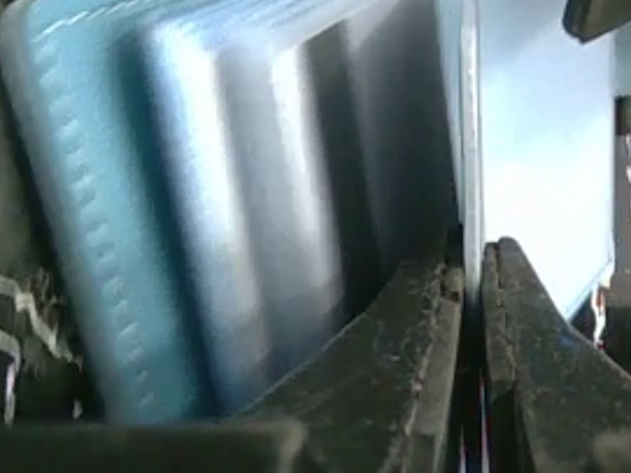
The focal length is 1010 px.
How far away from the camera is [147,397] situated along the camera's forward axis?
0.116 meters

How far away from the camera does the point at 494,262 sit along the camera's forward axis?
127 millimetres

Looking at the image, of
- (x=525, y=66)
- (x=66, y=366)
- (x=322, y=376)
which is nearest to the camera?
(x=322, y=376)

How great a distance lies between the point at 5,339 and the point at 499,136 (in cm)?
9.3

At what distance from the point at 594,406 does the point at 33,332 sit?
0.061 m

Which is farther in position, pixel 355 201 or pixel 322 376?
pixel 355 201

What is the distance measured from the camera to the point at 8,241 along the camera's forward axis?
11.0 cm

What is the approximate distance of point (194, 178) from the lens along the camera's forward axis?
109 millimetres

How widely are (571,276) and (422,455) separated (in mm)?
143

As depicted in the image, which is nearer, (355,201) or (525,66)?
(355,201)

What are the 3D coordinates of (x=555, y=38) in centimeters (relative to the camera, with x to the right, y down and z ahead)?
(4.7, -3.9, 19.1)

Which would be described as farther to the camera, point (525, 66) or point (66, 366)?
point (525, 66)

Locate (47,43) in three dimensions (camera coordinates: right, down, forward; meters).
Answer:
(-0.026, -0.019, 0.104)

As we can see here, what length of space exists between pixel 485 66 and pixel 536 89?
0.023 metres

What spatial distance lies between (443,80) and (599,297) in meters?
0.143

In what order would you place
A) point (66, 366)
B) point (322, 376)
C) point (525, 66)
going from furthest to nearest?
1. point (525, 66)
2. point (66, 366)
3. point (322, 376)

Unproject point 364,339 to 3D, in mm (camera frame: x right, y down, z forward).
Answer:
(5, 10, 102)

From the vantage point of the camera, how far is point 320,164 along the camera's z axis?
0.121 metres

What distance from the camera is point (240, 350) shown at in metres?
0.119

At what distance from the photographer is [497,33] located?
0.554ft

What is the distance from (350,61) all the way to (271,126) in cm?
1.8

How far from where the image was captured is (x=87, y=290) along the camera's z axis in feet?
0.363

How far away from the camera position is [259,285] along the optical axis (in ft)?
0.385
